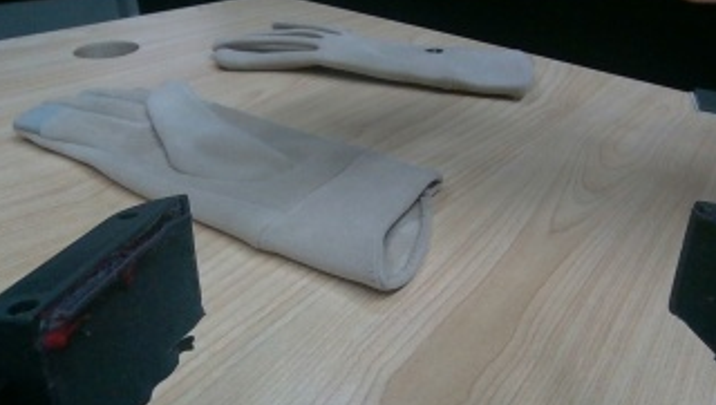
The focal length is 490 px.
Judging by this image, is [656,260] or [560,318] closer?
[560,318]

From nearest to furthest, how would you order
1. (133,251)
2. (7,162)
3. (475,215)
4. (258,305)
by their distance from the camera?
(133,251) < (258,305) < (475,215) < (7,162)

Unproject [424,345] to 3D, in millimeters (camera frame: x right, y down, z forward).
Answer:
(22, 48, 163)

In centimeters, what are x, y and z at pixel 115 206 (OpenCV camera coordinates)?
(-11.1, 0.2, 22.9)

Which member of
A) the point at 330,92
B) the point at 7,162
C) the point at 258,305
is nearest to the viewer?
the point at 258,305

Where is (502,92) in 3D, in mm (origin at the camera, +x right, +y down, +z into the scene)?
(103, -78, 339)

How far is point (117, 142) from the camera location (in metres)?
0.28

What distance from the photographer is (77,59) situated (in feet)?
1.32

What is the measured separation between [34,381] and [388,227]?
0.16 meters

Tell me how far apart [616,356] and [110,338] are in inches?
6.05

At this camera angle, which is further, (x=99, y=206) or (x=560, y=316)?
(x=99, y=206)

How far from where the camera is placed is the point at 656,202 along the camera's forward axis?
0.764 feet

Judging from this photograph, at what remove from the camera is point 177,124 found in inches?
10.75

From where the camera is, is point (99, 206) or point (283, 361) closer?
point (283, 361)

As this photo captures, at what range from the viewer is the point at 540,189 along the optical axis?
243mm

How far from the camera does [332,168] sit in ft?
0.83

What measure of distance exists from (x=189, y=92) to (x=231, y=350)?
18.6 centimetres

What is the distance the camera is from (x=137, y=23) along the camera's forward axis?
19.46 inches

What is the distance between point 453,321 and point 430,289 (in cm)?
1.7

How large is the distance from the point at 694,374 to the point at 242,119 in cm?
24.7

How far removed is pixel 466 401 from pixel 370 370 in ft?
0.10

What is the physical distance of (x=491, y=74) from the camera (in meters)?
0.35

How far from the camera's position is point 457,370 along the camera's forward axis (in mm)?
154
